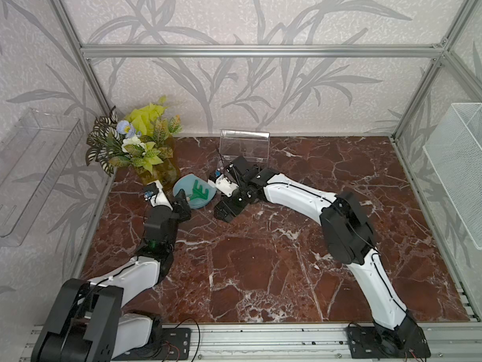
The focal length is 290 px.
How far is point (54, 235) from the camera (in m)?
0.867
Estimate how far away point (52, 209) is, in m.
0.862
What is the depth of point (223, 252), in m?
0.916
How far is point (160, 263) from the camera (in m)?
0.646
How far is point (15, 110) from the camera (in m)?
0.725
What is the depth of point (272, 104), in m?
1.167
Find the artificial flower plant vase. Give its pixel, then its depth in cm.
(142, 139), 90.8 cm
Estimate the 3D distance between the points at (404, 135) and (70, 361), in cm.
129.0
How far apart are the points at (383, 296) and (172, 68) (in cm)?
92.6
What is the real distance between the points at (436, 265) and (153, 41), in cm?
113.3
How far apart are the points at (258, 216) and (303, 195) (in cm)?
37.9
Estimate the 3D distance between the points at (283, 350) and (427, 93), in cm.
98.5
